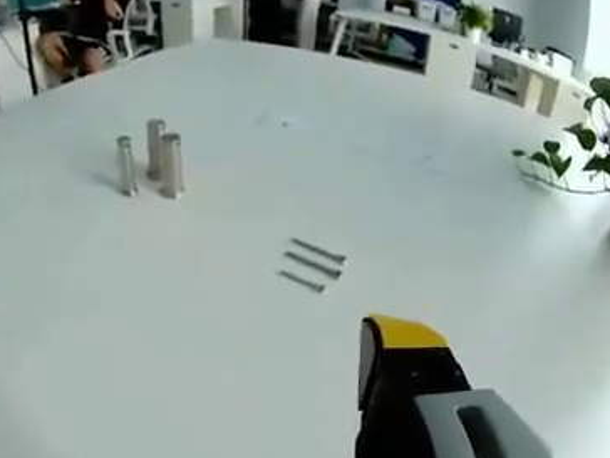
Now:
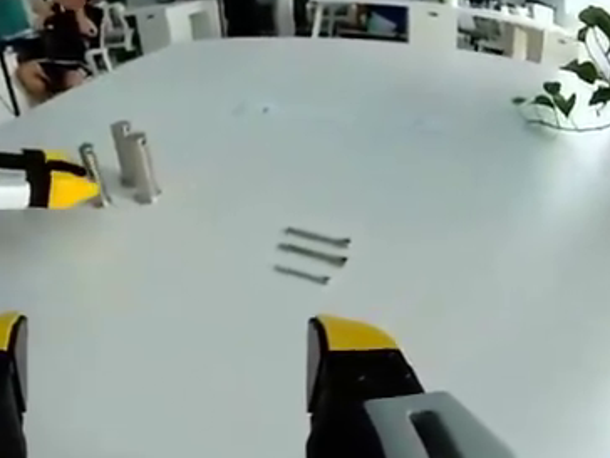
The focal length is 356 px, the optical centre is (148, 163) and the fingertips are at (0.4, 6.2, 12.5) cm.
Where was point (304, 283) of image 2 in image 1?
[304, 290]
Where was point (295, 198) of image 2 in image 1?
[303, 213]
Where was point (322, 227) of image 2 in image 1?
[323, 242]
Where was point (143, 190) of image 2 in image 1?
[168, 185]
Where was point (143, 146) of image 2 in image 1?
[176, 147]
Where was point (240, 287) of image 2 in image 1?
[249, 287]
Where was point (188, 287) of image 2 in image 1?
[204, 281]
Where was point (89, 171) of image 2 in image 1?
[123, 163]
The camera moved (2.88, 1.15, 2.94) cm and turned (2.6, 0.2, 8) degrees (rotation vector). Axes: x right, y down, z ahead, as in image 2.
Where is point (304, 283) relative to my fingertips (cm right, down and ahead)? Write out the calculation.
Same point in image 1: (304, 290)
Lens distortion: too large to triangulate
Estimated depth ≈ 20.8 cm
Right of the camera ≈ 10.2 cm
Down from the camera ≈ 7.9 cm
From the fingertips = (right, down, depth) - fingertips = (10.2, 7.9, 20.8) - (0.4, 6.2, 12.5) = (9.8, 1.7, 8.3) cm
Would the fingertips close on that exact spot? no
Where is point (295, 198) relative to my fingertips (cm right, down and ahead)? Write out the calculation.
Same point in image 1: (303, 213)
Lens distortion: too large to triangulate
Estimated depth ≈ 29.0 cm
Right of the camera ≈ 12.7 cm
Down from the camera ≈ 3.1 cm
From the fingertips = (right, down, depth) - fingertips = (12.7, 3.1, 29.0) - (0.4, 6.2, 12.5) = (12.3, -3.1, 16.5) cm
Would the fingertips close on that exact spot? no
